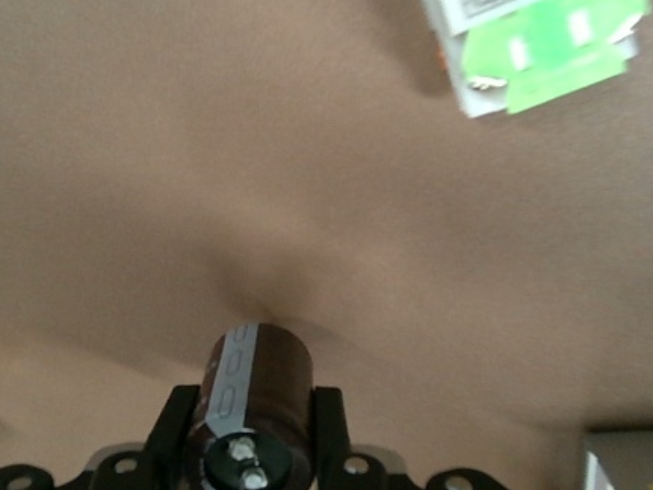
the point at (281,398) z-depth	138 mm
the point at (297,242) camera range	166 mm
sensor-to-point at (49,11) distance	142 mm
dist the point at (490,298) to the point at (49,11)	143 mm
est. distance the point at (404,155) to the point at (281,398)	70 mm
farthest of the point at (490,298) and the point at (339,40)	the point at (490,298)
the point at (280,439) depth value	130 mm
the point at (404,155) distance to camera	156 mm
